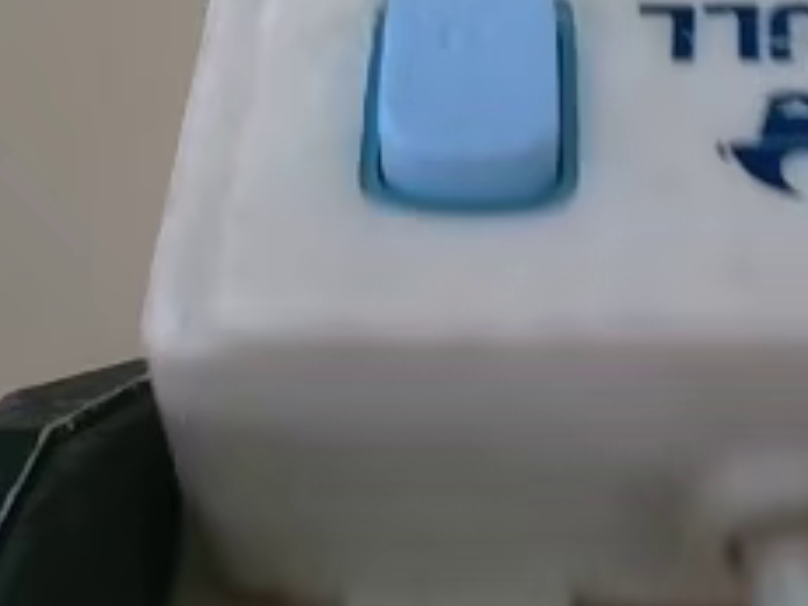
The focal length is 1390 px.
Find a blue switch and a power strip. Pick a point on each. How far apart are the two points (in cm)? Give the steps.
Blue switch: at (470, 96), depth ≈ 8.3 cm
Power strip: at (634, 211), depth ≈ 7.9 cm
Difference across the image ≈ 1.2 cm
Depth difference = 8.3 − 7.9 = 0.4 cm
Straight-line distance = √(difference across the image² + depth difference²) = √(1.2² + 0.4²) = 1.3 cm
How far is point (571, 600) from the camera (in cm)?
9.0
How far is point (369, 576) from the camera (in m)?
0.09
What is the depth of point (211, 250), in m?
0.08
